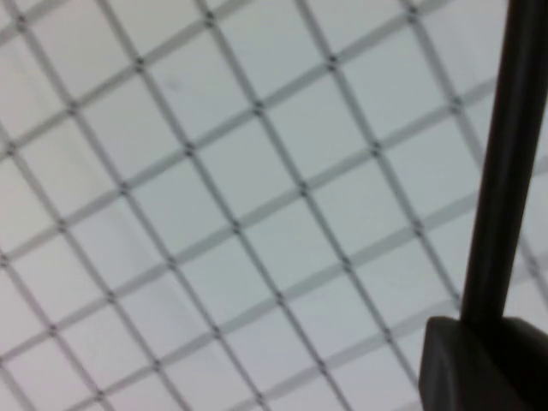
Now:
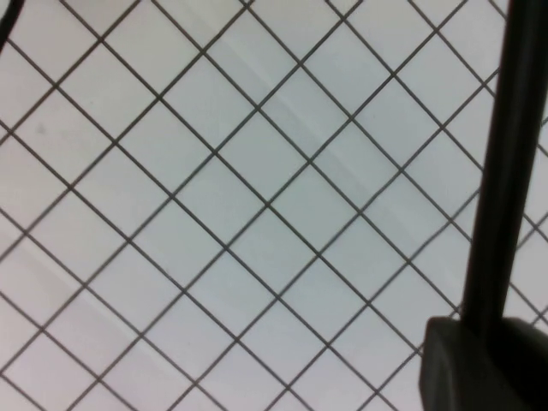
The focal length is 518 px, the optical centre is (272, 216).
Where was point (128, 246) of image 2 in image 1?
[235, 235]
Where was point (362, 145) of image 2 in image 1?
out of view
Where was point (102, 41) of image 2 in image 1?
out of view
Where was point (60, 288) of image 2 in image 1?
[149, 262]
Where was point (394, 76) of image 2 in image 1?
out of view
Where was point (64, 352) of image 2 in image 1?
[138, 333]
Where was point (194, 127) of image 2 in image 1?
[358, 111]
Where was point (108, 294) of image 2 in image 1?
[200, 285]
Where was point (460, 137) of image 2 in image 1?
out of view
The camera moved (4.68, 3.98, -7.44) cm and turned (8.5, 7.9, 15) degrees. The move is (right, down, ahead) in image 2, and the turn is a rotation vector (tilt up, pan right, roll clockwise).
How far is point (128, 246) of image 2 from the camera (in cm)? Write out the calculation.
In image 1: (235, 235)
Lens distortion: small
With the camera's turn undone = (235, 235) rotated by (-8.5, -7.9, -15) degrees = (178, 332)
Shift in y = 332 - 246 = 86 px
Pixels from centre = 332 - 216 = 116 px
Depth = (focal length · move down - pixels from centre · move ahead) / shift = (518 · 3.98 - 116 · (-7.44)) / 86 = (2061.64 - (-863.04)) / 86 = 2924.68 / 86 = 34.0 cm
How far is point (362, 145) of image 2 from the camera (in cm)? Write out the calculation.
In image 1: out of view, so can't triangulate
Depth ≈ 34.4 cm
